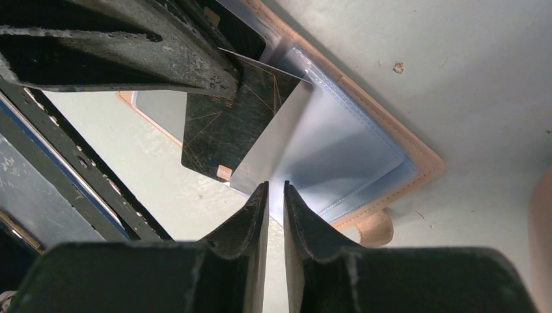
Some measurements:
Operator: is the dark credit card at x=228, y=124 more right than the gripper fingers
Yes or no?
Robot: No.
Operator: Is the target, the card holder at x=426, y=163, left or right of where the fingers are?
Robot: Going by the photo, right.
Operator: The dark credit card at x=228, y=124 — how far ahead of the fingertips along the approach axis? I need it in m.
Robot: That'd be 0.020 m.
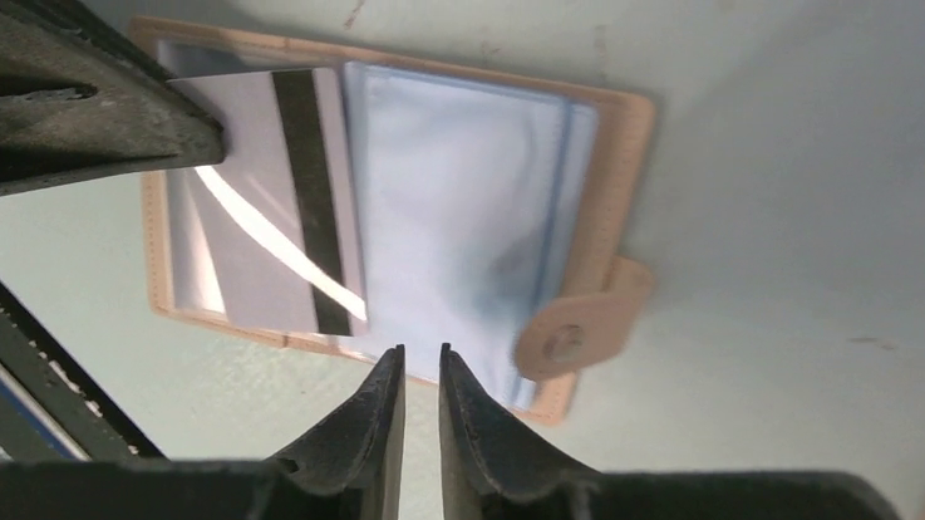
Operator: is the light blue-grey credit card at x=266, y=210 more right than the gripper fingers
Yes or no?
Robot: No.
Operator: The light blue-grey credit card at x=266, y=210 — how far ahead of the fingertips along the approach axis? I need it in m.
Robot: That'd be 0.048 m.
